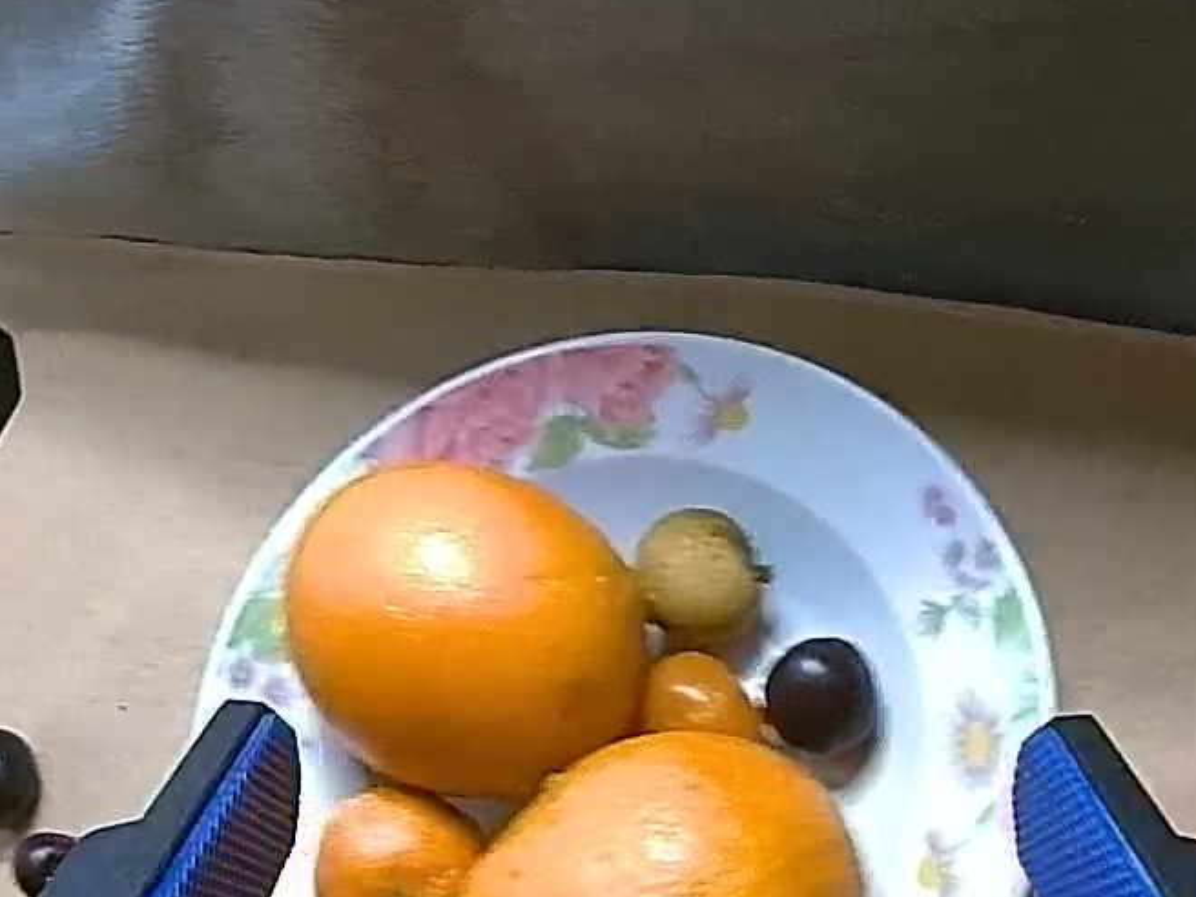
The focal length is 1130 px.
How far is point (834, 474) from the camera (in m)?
0.232
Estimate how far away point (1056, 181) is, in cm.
20.8
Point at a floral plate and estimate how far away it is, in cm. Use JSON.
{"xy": [979, 556], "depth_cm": 20.9}
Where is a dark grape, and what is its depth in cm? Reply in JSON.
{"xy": [819, 693], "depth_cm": 20.9}
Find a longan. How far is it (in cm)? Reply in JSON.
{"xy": [701, 566], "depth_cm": 22.5}
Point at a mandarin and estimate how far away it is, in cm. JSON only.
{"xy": [396, 876], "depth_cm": 19.6}
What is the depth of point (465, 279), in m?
0.296
